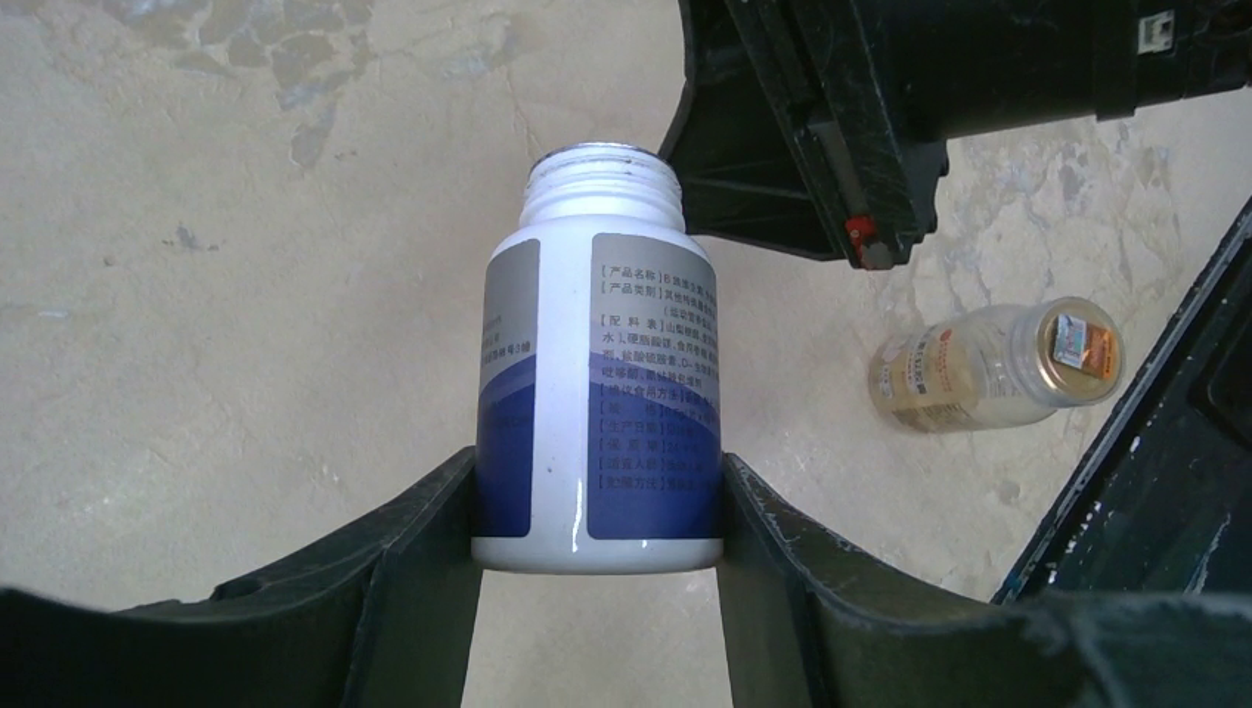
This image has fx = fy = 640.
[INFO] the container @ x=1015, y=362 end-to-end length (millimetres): 100
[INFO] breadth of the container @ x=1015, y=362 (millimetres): 48
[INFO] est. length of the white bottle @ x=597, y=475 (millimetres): 83
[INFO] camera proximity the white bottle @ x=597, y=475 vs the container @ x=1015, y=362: white bottle
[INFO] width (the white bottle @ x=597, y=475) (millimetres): 46
